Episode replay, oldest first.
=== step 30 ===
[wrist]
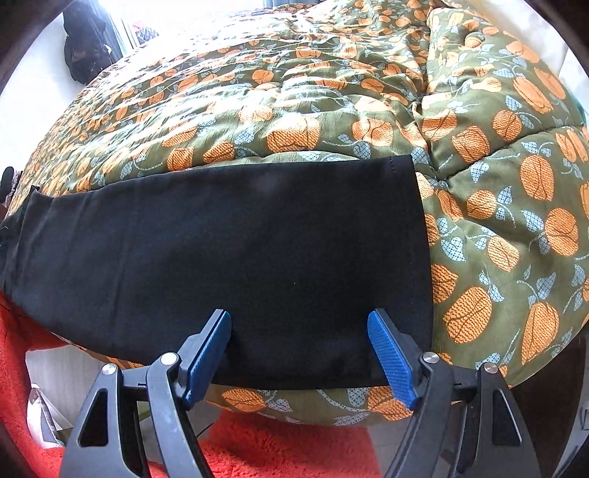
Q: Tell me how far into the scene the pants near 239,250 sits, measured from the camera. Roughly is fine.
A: 123 mm.
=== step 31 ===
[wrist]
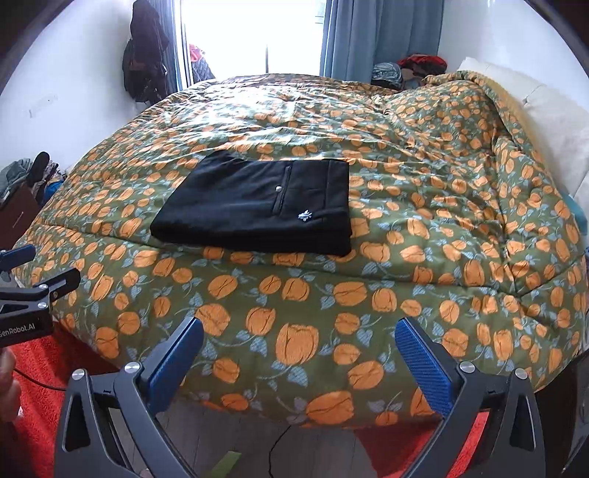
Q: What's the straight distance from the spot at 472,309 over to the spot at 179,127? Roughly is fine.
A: 913 mm.
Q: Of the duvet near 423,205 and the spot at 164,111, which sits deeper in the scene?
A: The spot at 164,111.
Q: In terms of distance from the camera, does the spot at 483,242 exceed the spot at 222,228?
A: Yes.
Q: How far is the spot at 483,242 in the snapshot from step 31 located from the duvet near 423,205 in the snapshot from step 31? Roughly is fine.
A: 151 mm.
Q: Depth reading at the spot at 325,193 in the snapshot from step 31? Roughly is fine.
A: 322 mm.
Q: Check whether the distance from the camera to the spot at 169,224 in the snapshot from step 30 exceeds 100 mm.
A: Yes.
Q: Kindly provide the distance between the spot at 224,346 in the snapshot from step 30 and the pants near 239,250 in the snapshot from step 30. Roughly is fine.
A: 53 mm.
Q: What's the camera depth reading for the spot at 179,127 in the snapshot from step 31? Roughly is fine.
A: 614 mm.
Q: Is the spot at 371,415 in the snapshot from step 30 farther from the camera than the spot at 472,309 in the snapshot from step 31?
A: No.
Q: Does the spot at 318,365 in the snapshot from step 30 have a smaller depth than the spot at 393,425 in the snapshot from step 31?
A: Yes.
